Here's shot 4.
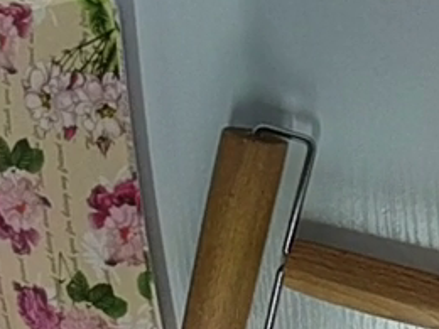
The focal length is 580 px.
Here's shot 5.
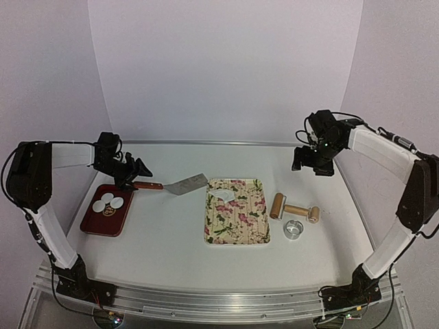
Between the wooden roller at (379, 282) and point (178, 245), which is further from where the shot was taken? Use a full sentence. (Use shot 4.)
Out of point (178, 245) and the wooden roller at (379, 282), the one further from the camera is point (178, 245).
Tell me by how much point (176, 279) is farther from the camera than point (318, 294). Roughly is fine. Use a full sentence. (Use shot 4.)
Along the optical axis, point (176, 279) lies beyond point (318, 294) by 5 centimeters.
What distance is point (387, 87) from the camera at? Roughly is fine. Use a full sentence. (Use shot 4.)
In camera coordinates, point (387, 87) has a depth of 25 centimeters.
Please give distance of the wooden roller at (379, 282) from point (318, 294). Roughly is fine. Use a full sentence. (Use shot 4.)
As the crow flies, the wooden roller at (379, 282) to point (318, 294) is 3 centimeters.
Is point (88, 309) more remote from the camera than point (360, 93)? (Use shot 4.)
Yes
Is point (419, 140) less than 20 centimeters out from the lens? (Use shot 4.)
No
